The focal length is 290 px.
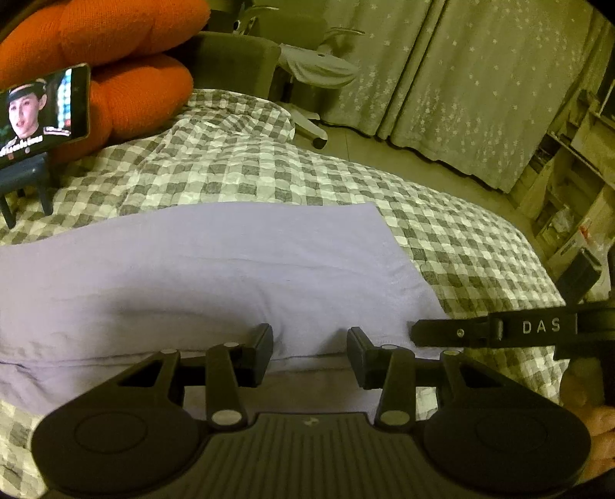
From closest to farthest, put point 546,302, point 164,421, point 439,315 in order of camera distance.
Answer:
point 164,421
point 439,315
point 546,302

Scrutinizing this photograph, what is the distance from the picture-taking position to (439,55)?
4.090ft

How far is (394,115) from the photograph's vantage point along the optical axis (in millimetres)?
1586

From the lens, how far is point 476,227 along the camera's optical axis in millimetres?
359

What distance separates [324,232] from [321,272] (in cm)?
4.5

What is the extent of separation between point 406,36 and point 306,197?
1.698 metres

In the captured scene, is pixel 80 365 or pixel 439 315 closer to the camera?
pixel 80 365

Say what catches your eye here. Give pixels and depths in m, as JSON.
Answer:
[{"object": "lavender garment", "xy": [215, 269], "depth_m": 0.179}, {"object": "checked quilt", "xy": [442, 234], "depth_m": 0.315}]

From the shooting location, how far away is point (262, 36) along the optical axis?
1.069m

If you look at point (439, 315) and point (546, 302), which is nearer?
point (439, 315)

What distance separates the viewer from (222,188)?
0.249 m

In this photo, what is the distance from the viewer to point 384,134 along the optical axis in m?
1.700

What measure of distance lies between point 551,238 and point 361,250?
6.743 ft

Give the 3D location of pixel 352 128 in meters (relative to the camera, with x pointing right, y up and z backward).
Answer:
(0.289, 0.932, -1.767)

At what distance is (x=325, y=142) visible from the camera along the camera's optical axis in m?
1.369

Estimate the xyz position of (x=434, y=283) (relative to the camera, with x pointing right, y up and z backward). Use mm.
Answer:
(118, -17, -253)

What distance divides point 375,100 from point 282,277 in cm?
177.4

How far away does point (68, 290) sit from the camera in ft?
0.449
